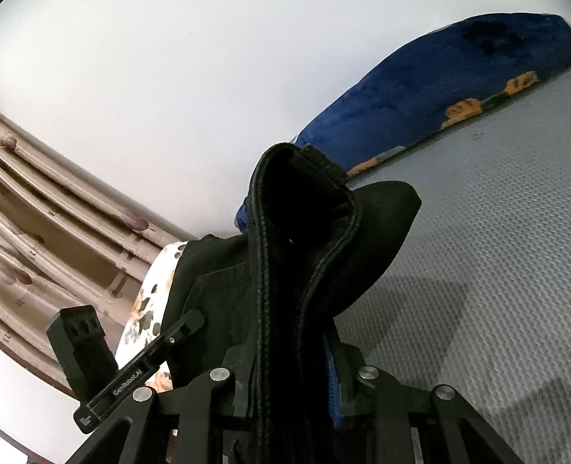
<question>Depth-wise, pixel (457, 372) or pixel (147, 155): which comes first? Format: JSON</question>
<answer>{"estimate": "pixel (457, 372)"}</answer>
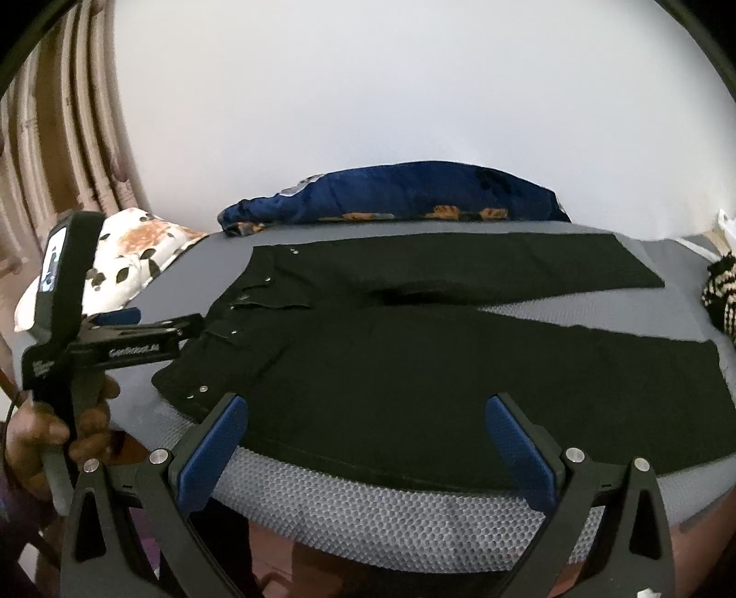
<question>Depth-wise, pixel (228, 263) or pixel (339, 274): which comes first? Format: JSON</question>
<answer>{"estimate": "pixel (339, 274)"}</answer>
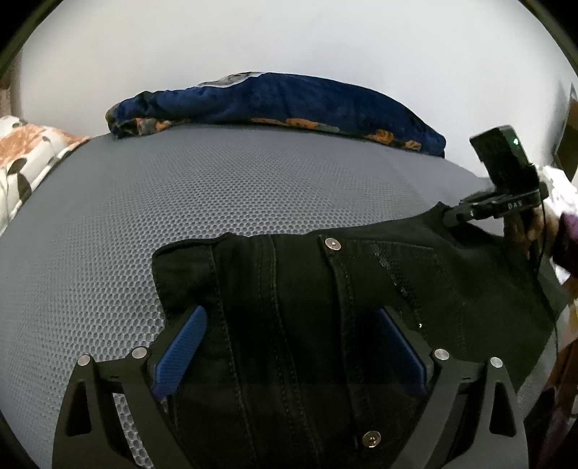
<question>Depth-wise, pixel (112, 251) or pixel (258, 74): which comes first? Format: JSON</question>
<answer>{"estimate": "pixel (112, 251)"}</answer>
